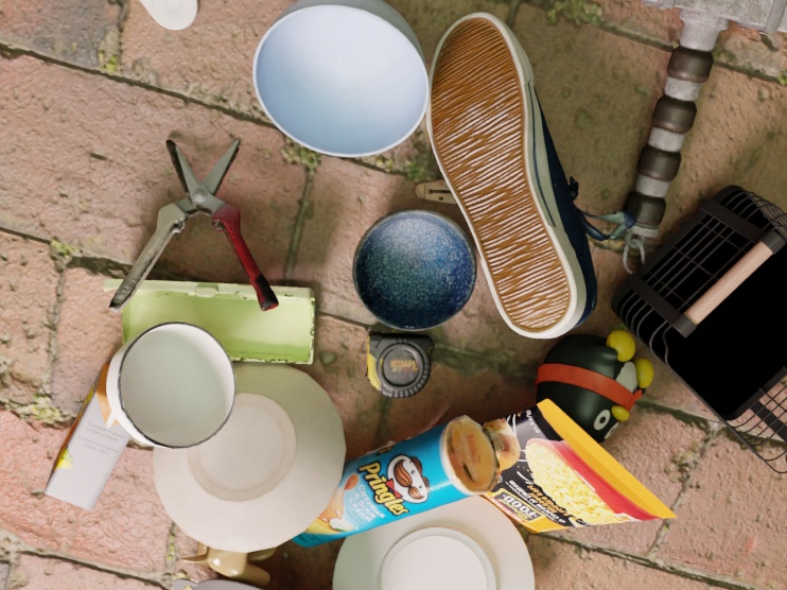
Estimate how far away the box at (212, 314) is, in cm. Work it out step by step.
Edge pixels: (121, 315), (314, 326)
Physical size ≈ 18.3 cm
Apparent size = sqrt((314 - 121)^2 + (326 - 315)^2) = 193 px
Focal length ≈ 970 px
Distance = focal length * physical size / apparent size = 970 * 18.3 / 193 = 92.0 cm
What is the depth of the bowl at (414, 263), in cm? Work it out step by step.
Edge pixels: (352, 270), (477, 270)
Physical size ≈ 11.7 cm
Apparent size = 477 - 352 = 125 px
Distance = focal length * physical size / apparent size = 970 * 11.7 / 125 = 90.8 cm
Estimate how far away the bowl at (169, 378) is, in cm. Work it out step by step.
Edge pixels: (105, 385), (235, 385)
Physical size ≈ 11.9 cm
Apparent size = 235 - 105 = 130 px
Distance = focal length * physical size / apparent size = 970 * 11.9 / 130 = 88.8 cm
